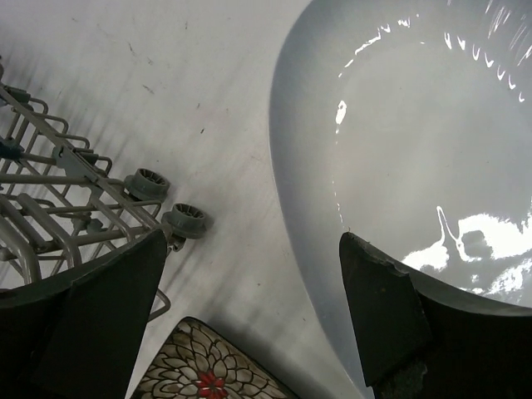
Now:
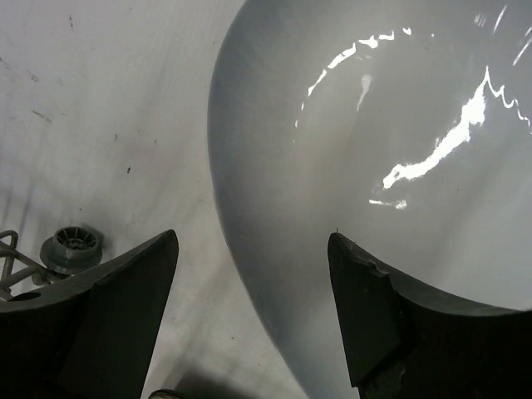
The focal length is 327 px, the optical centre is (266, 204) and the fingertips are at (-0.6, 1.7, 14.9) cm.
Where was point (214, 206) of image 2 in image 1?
[263, 162]
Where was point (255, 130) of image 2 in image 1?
[302, 101]
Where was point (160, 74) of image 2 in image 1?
[240, 61]
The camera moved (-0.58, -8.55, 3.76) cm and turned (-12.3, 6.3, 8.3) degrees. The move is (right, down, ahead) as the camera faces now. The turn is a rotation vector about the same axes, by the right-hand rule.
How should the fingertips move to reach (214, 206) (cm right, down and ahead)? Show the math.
Match in image 1: (263, 162)
Lens distortion: small
Corrected for the turn = (263, 162) rotated by (12.3, -6.3, -8.3) degrees = (214, 91)
Shift in y = 91 - 206 = -115 px
Pixels from centre = 91 - 204 = -113 px
Depth = (focal length * move down - pixels from centre * move ahead) / shift = (327 * (-8.55) - (-113) * 3.76) / (-115) = (-2795.85 - (-424.88)) / (-115) = -2370.97 / (-115) = 20.6 cm
Right of the camera = (x - centre x) * depth / focal length = (214 - 266) * 20.6 / 327 = -3.3 cm
Down from the camera = (y - centre y) * depth / focal length = (206 - 204) * 20.6 / 327 = 0.1 cm
Offset = (right, down, depth) - fingertips = (-3.3, 0.1, 20.6) - (-0.6, 1.7, 14.9) = (-2.7, -1.6, 5.7) cm
Between the fingers? no
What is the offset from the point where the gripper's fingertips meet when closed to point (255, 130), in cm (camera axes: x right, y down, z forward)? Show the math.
Match in image 1: (302, 101)
Lens distortion: small
Corrected for the turn = (302, 101) rotated by (12.3, -6.3, -8.3) degrees = (246, 16)
Shift in y = 16 - 130 = -114 px
Pixels from centre = 16 - 204 = -188 px
Depth = (focal length * move down - pixels from centre * move ahead) / shift = (327 * (-8.55) - (-188) * 3.76) / (-114) = (-2795.85 - (-706.88)) / (-114) = -2088.97 / (-114) = 18.3 cm
Right of the camera = (x - centre x) * depth / focal length = (255 - 266) * 18.3 / 327 = -0.6 cm
Down from the camera = (y - centre y) * depth / focal length = (130 - 204) * 18.3 / 327 = -4.1 cm
Offset = (right, down, depth) - fingertips = (-0.6, -4.1, 18.3) - (-0.6, 1.7, 14.9) = (0.0, -5.8, 3.4) cm
Between the fingers? no
